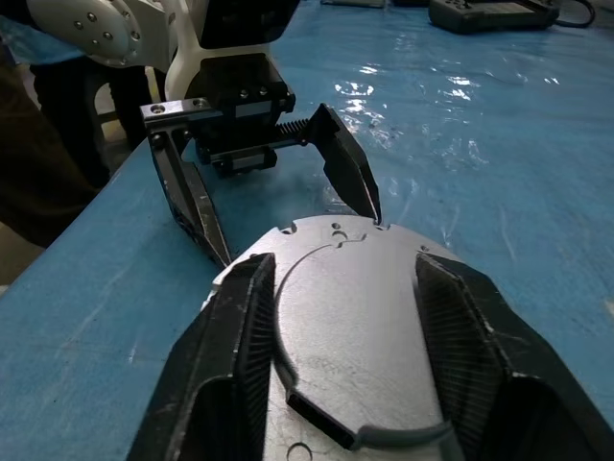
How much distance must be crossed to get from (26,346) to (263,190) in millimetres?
143

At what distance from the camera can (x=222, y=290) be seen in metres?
0.080

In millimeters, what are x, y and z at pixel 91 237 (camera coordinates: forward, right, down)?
(202, -113, 3)

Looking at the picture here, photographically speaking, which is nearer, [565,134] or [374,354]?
[374,354]

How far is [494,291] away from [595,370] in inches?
4.63

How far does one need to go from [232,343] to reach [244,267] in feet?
0.094

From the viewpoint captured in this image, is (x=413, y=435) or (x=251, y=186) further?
(x=251, y=186)

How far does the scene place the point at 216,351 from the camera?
0.064 meters

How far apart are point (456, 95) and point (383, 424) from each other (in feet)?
1.256

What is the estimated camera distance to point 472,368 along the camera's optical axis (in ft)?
0.225

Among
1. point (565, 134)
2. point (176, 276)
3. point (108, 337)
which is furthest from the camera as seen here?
point (565, 134)

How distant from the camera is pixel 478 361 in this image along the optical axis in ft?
0.218

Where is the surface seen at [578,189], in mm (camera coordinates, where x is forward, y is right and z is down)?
(263, 195, -30)

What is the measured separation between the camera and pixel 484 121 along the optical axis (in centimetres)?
34.2

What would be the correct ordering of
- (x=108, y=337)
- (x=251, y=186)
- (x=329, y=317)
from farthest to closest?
(x=251, y=186) > (x=108, y=337) > (x=329, y=317)

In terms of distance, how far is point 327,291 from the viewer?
0.105 m

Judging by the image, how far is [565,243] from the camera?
8.55 inches

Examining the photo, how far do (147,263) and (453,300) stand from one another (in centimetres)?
15.3

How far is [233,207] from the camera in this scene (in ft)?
0.727

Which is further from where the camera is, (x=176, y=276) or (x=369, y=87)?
(x=369, y=87)

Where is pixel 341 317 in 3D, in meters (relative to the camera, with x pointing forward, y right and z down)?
(0.098, 0.010, 0.022)

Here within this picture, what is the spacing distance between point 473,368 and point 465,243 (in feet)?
0.515

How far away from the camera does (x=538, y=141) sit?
12.50 inches
